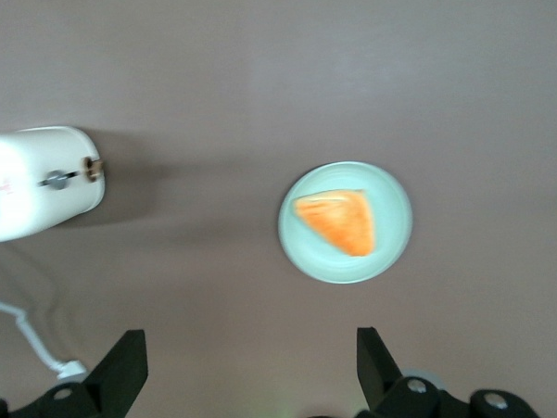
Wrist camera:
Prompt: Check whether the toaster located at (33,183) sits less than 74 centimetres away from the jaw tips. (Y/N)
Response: Y.

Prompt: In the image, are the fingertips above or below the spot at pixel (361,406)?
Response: In the image, the fingertips are above the spot at pixel (361,406).

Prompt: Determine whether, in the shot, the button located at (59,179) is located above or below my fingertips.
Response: The button located at (59,179) appears above the fingertips in the shot.

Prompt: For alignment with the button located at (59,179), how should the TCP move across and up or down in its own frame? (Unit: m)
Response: Move 0.256 metres left and 0.046 metres up.

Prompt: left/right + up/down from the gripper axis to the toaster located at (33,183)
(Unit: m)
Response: It's 0.278 metres left and 0.043 metres up.

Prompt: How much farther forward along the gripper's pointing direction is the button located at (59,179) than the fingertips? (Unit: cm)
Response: 28.2 centimetres from the fingertips.

